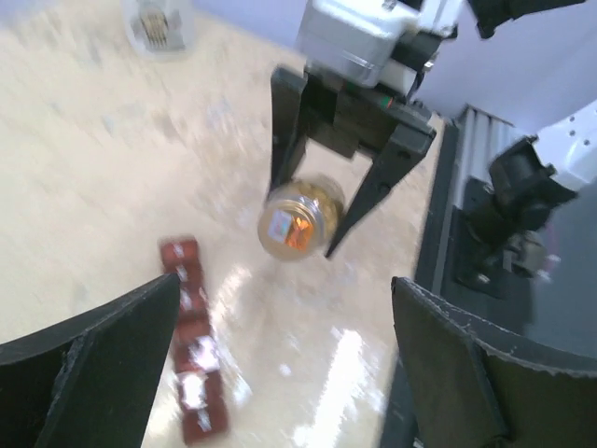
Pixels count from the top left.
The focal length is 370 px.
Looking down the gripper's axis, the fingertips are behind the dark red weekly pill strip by six centimetres.
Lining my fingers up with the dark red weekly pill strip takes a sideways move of nine centimetres to the left.
